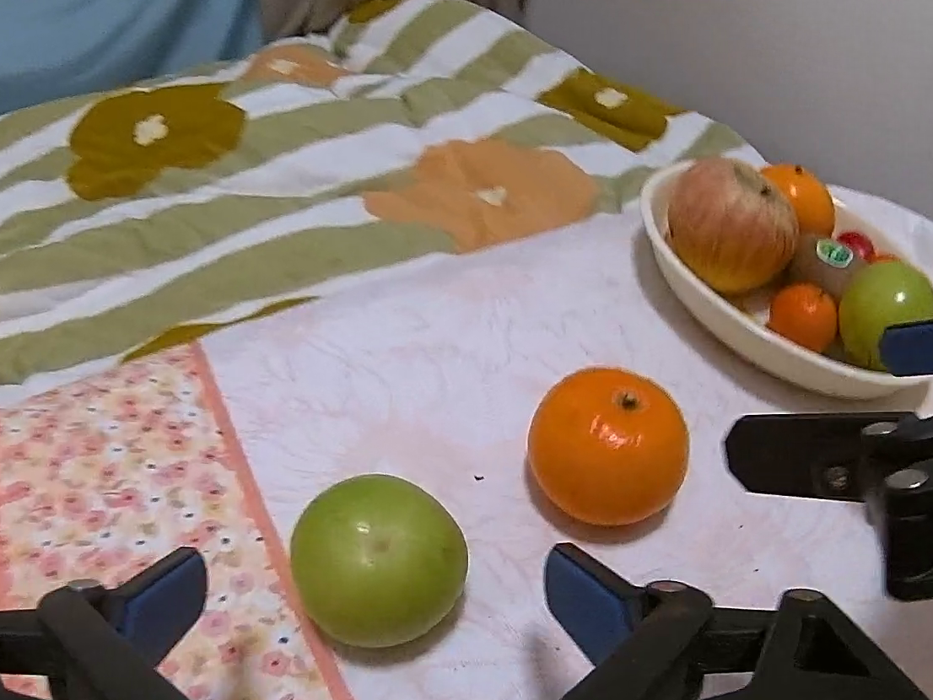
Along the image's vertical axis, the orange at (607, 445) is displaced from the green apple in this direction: up.
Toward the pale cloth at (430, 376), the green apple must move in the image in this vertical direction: up.
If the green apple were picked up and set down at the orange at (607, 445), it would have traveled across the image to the right.
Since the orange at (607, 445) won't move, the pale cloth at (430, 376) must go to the right in the image to meet it.
